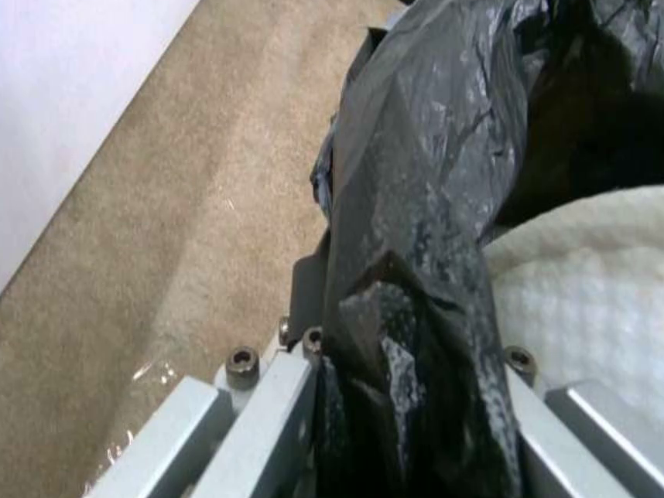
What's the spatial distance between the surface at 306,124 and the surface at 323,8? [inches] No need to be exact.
Roughly 13 in.
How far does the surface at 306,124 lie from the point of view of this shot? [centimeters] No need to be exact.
Roughly 70 cm.
